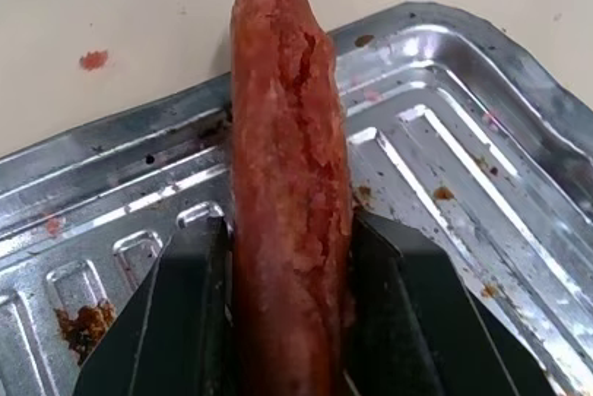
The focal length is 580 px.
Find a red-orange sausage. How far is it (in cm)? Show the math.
Position in the image: (285, 203)
Endpoints: (233, 241), (349, 240)
Apparent size = √((349 - 233)² + (241 - 240)²) = 116 px
True size ≈ 1.7 cm
Distance from the camera = focal length · true size / apparent size = 580 · 1.7 / 116 = 8.5 cm
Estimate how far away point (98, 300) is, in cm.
10.7
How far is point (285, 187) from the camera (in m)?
0.085
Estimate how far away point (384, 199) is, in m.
0.118
